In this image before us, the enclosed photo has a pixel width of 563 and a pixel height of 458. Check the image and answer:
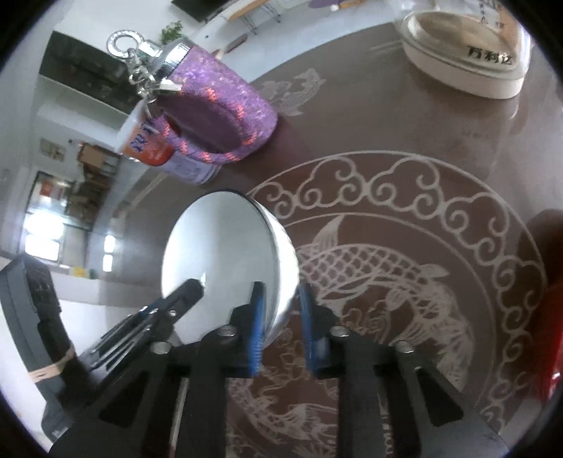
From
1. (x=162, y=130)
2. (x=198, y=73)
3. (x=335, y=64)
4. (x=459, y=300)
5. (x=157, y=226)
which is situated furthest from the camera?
(x=157, y=226)

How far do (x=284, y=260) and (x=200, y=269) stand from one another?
0.275 feet

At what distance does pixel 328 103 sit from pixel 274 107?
0.070 metres

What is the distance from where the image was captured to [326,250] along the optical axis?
15.4 cm

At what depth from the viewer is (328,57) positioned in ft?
0.640

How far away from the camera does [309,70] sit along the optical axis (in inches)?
8.12

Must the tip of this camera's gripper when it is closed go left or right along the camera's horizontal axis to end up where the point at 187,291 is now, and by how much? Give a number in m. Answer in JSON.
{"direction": "left", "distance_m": 0.068}

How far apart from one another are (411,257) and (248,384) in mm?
172

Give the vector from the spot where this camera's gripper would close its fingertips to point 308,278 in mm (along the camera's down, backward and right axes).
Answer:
(-3, -27, 21)

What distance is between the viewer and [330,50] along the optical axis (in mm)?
198

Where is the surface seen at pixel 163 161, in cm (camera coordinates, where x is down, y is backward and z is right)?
(-7.5, -19.6, -12.1)

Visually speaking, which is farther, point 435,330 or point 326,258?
point 326,258

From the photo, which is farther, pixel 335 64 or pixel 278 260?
pixel 335 64

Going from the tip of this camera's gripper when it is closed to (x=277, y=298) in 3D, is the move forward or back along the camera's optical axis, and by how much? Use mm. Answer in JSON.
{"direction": "back", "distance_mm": 21}

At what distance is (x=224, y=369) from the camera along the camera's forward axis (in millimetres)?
61

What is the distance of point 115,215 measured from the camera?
517 millimetres

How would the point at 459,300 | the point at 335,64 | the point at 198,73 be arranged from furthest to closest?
the point at 335,64, the point at 198,73, the point at 459,300

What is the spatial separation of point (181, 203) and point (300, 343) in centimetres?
24.1

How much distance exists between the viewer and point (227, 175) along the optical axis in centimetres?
23.6

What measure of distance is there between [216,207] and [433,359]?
0.589 ft

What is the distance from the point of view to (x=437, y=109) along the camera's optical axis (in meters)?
0.120

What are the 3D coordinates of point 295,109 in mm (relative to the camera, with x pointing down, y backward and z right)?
(-131, -203, 18)

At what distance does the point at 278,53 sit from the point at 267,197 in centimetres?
160.1

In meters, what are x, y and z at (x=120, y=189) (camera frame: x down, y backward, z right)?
(-0.687, -2.693, -2.484)

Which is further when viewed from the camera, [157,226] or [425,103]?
[157,226]

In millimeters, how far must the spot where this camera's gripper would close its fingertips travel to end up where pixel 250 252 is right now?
36

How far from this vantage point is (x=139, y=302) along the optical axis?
31.2 cm
